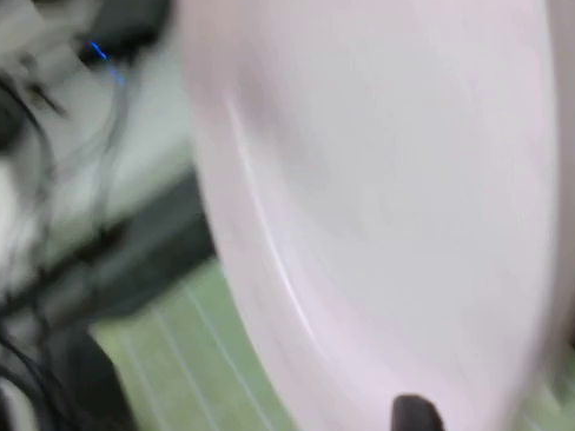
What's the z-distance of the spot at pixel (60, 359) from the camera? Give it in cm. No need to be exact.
70
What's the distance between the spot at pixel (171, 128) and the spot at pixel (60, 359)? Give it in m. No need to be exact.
0.26
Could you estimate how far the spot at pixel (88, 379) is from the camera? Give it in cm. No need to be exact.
67
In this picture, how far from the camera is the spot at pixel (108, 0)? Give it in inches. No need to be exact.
37
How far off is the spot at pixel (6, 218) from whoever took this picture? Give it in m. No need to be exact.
0.75
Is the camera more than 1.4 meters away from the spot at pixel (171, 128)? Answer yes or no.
No
